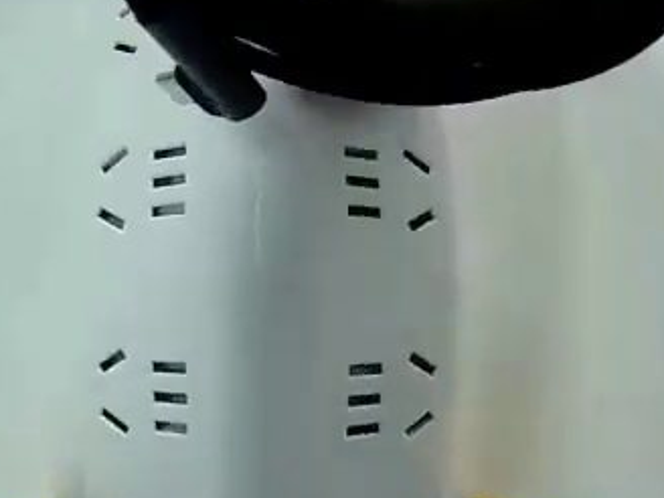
### How far would I have to move to get from the white power strip at (266, 318) to pixel (79, 25) in a straight line, in cm?
12.0

### Find the depth of pixel (579, 189). Give it in cm.
13.8

### Tell me the distance between the camera and the white power strip at (266, 318). Give it in cm.
8.9

